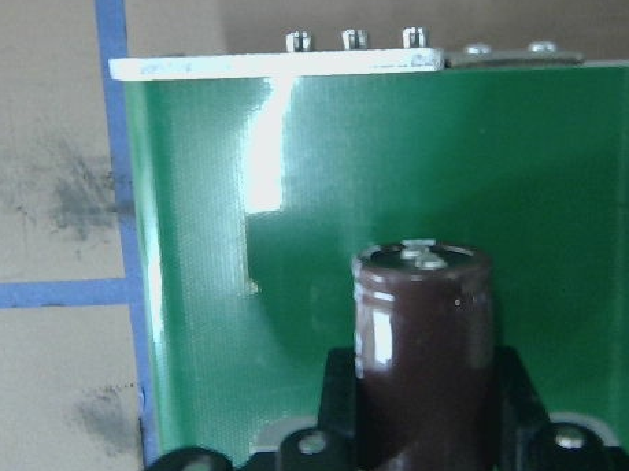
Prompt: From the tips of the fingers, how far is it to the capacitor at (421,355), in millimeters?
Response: 35

